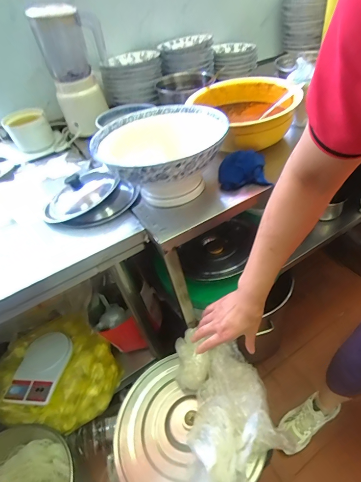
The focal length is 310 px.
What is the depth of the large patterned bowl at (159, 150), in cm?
69.9
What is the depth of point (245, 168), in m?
0.71
